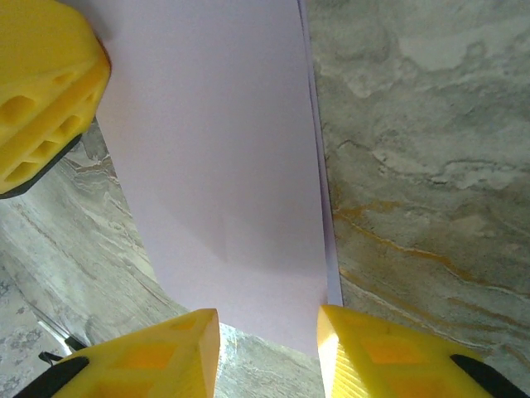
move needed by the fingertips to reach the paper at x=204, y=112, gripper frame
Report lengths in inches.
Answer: 0.7 inches left, 2.2 inches up and 1.0 inches forward, gripper frame.
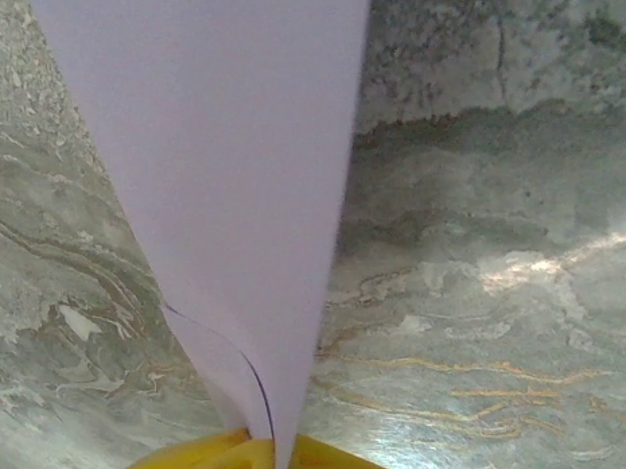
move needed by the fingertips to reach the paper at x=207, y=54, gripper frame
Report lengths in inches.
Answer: 0.5 inches left, 2.6 inches up and 1.3 inches forward, gripper frame.
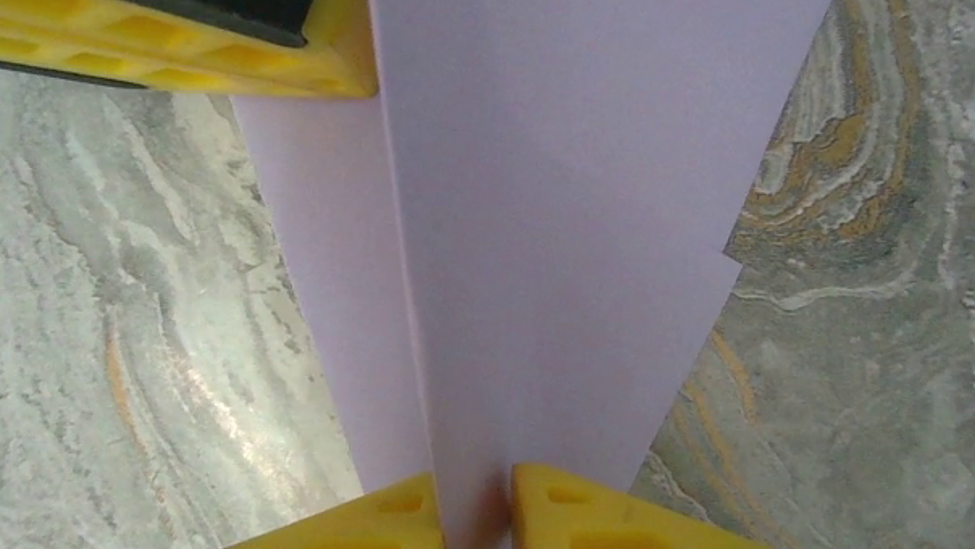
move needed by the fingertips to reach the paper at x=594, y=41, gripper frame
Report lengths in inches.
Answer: 0.7 inches right, 2.4 inches up and 1.5 inches forward, gripper frame.
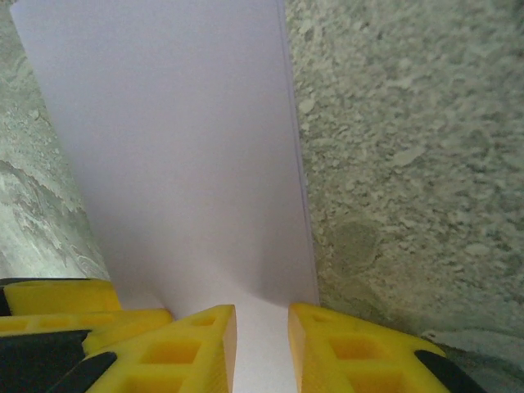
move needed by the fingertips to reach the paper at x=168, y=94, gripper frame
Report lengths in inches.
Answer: 1.1 inches left, 2.4 inches up and 0.9 inches forward, gripper frame.
